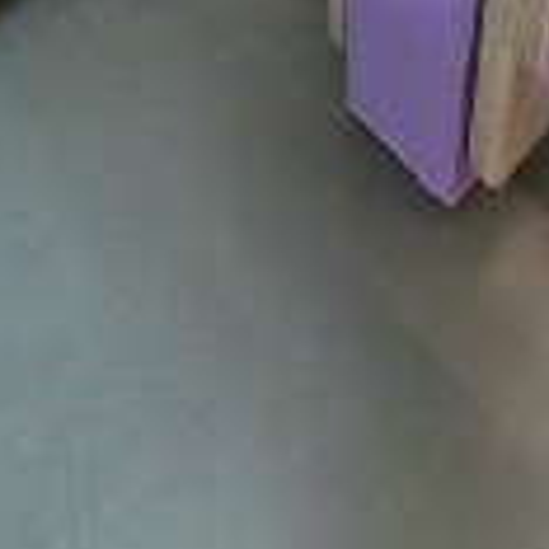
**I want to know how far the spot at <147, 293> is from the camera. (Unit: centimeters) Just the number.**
15

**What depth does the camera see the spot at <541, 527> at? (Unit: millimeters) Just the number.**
119

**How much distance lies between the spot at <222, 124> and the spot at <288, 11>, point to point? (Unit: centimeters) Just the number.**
3

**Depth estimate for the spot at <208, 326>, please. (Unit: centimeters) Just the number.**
14

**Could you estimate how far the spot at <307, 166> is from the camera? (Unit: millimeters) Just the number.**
156

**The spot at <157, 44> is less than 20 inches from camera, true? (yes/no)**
Yes.

